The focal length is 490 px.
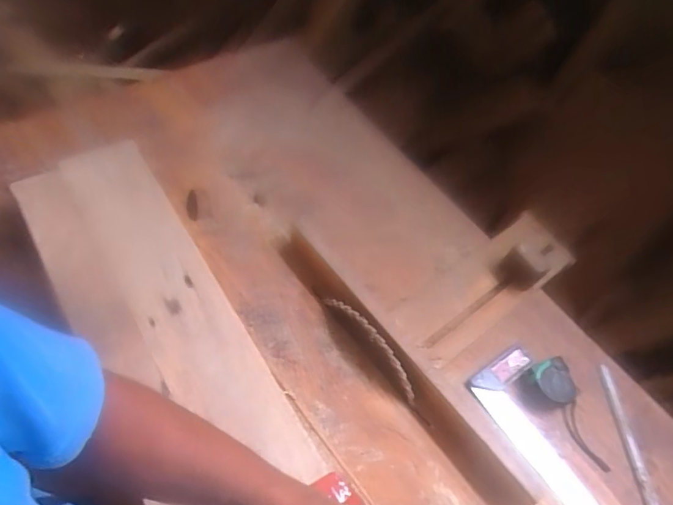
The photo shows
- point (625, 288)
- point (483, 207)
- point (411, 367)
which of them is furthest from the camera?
point (483, 207)

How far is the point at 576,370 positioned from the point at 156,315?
2.145 feet

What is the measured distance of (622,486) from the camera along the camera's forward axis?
706 millimetres

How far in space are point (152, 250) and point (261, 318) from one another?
19.5 cm

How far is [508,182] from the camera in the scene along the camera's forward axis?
1741mm

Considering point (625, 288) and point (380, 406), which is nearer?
point (380, 406)

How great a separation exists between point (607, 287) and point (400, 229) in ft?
3.00

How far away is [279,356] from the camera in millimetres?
747

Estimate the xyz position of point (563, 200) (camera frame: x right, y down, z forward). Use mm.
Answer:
(771, -175, 1659)

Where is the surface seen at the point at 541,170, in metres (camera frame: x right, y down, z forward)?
(0.707, -0.282, 1.690)

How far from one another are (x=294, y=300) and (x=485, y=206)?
1165 millimetres

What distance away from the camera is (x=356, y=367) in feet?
2.47

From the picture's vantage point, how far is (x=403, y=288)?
84.3 cm

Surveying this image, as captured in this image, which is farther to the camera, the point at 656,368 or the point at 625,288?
the point at 625,288

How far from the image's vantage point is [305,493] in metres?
0.38

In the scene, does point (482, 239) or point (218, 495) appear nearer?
point (218, 495)

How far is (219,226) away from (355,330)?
31.2 cm

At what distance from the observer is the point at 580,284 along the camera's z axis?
1552 millimetres

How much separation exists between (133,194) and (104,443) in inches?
19.17

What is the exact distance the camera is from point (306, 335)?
0.77m

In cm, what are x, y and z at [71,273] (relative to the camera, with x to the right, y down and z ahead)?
(-37.6, 3.0, 69.4)

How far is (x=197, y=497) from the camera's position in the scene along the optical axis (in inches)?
15.29

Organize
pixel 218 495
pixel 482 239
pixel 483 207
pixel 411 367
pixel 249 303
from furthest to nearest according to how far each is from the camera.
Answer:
pixel 483 207, pixel 482 239, pixel 249 303, pixel 411 367, pixel 218 495
